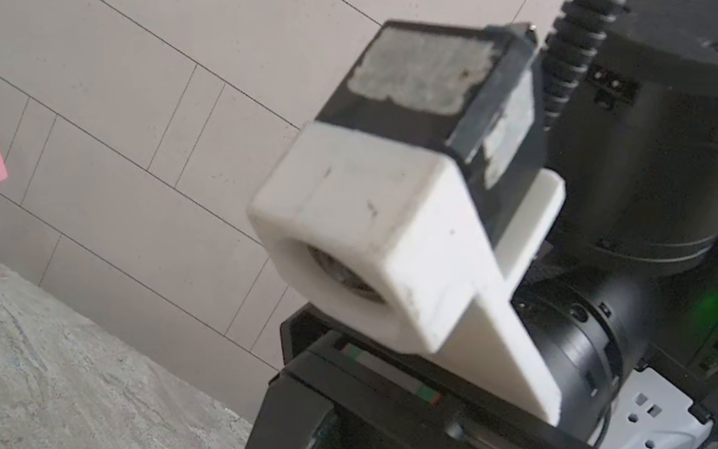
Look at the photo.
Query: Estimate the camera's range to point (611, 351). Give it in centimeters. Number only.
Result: 19.5
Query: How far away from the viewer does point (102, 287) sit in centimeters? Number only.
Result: 67.5
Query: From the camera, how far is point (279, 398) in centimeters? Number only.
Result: 15.3
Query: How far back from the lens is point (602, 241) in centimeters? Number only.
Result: 19.3
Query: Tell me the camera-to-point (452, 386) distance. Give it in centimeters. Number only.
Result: 14.9
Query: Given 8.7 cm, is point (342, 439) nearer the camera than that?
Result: no
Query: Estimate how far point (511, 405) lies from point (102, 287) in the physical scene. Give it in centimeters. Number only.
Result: 63.6
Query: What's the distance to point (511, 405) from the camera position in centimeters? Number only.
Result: 14.6
